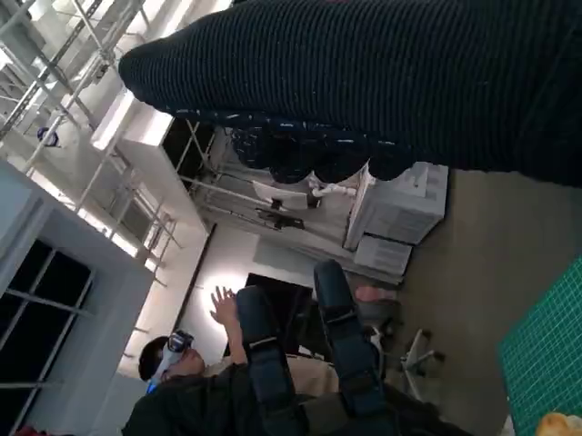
The spot at <71, 139> is how far from the camera in m? Round it.

Roughly 2.8 meters from the viewpoint.

The spot at <405, 329> vs the spot at <21, 180>: is the first one nearer the camera?

nope

How much larger is the depth of the spot at <235, 182> than that of the spot at <122, 332> in m? Round it.

Approximately 0.9 meters.

What depth would a depth sensor at the camera report for the spot at <132, 318> in m? Round it.

That's 3.5 meters.

Roughly how far is the spot at <235, 182> from the spot at <132, 318> in the actual scene in m? Round it.

Estimated: 1.8 meters.

Work out how far the spot at <21, 180> is from the spot at <71, 139>. In m, please. Round it.

Around 0.9 meters.

If I'm looking through this camera, how far away is the spot at <116, 258> in m? Round it.

Somewhere near 3.2 meters.

